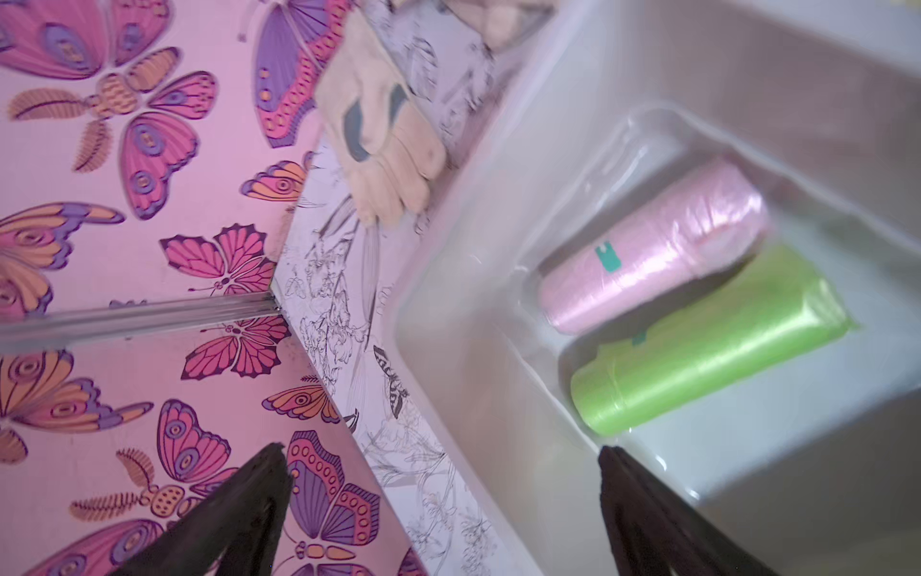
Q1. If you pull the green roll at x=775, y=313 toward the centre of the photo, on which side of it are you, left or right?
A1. Left

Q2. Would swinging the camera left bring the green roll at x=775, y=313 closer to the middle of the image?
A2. No

